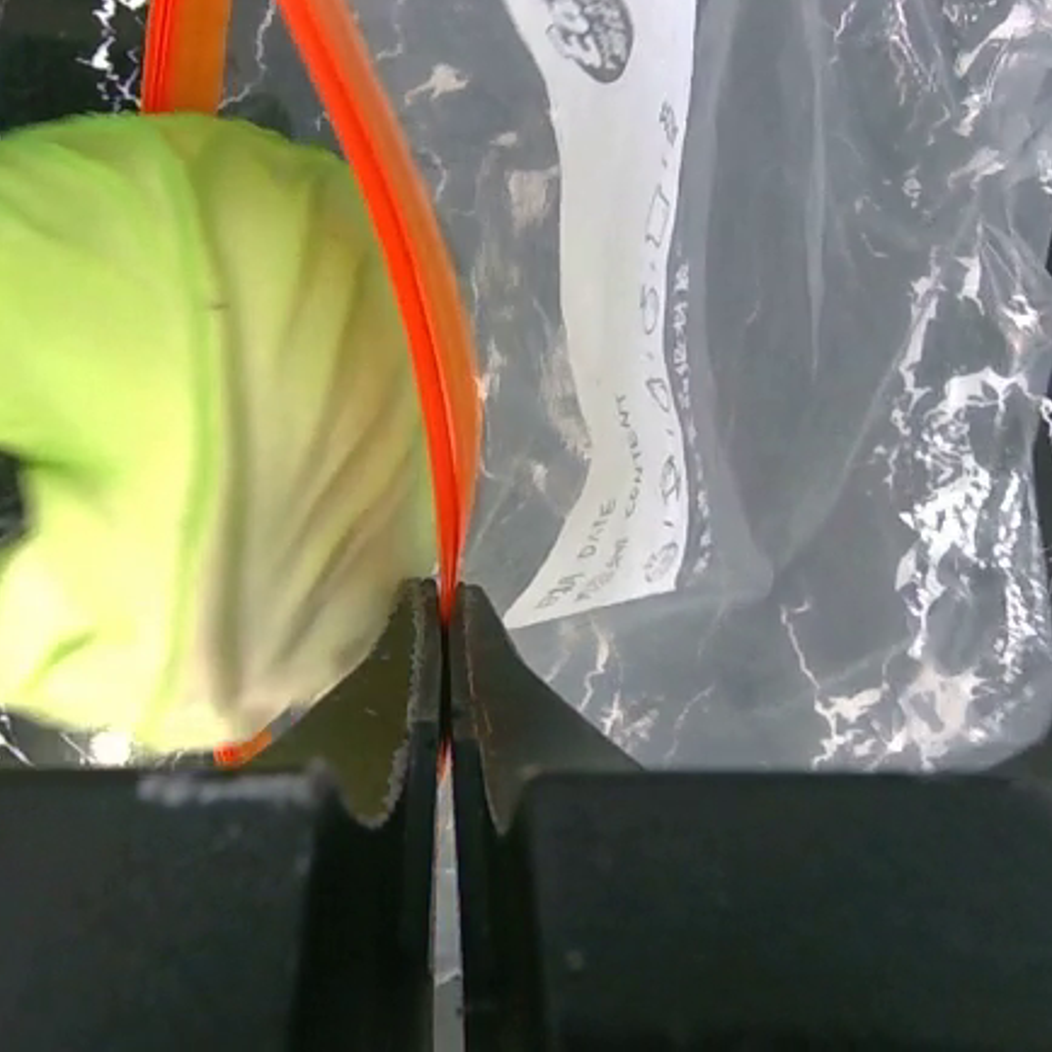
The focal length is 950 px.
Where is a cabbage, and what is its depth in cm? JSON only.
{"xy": [132, 522], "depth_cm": 12.6}
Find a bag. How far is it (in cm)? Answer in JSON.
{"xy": [810, 372], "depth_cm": 33.5}
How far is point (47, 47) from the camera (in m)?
0.326
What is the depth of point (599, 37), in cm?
32.1
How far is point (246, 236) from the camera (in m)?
0.131
